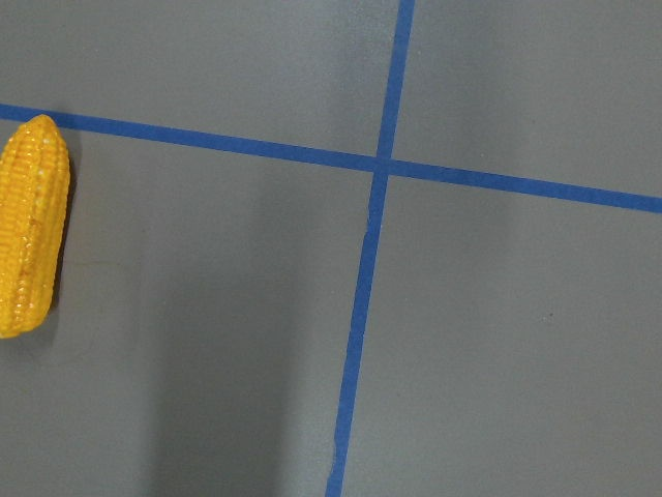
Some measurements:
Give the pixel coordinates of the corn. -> (31,233)
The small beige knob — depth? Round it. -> I don't see any small beige knob in this image.
